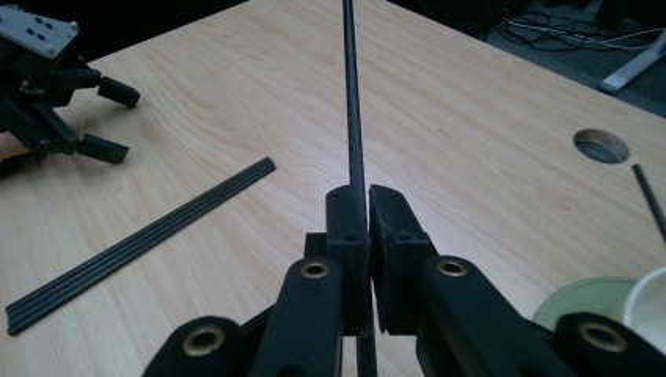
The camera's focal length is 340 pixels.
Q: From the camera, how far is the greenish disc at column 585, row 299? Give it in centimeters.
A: approx. 25 cm
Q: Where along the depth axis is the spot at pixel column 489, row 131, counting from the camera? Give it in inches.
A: approx. 14 in
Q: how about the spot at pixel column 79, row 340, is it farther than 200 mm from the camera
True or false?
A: true
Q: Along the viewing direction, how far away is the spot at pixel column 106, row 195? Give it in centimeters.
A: approx. 33 cm
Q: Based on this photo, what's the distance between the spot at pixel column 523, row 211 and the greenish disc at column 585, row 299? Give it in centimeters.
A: approx. 8 cm
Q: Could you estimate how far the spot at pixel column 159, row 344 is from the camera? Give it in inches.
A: approx. 9 in
